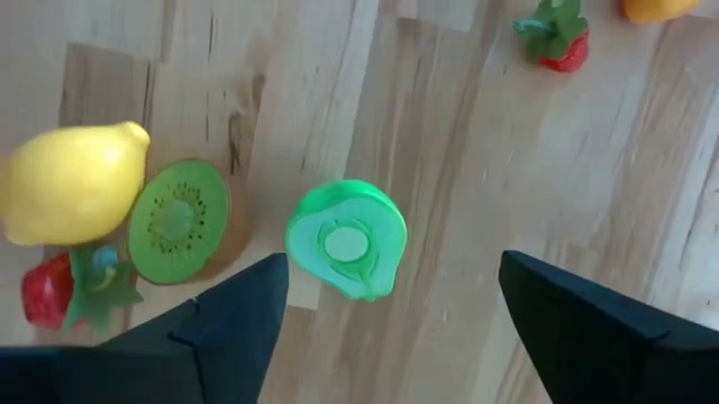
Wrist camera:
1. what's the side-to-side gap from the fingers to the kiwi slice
Left 80 mm
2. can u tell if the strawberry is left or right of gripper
Left
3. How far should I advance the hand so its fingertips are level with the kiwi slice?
26 mm
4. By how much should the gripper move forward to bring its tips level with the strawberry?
18 mm
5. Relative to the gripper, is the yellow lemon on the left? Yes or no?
Yes
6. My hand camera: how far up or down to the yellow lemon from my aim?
Up 17 mm
